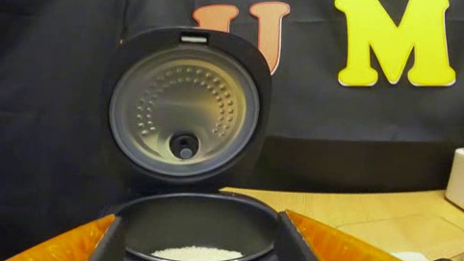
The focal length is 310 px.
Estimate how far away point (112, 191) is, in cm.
100.0
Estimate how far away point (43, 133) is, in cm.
86.9
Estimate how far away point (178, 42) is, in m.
0.327
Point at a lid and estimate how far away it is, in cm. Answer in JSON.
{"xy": [186, 98], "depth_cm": 36.8}
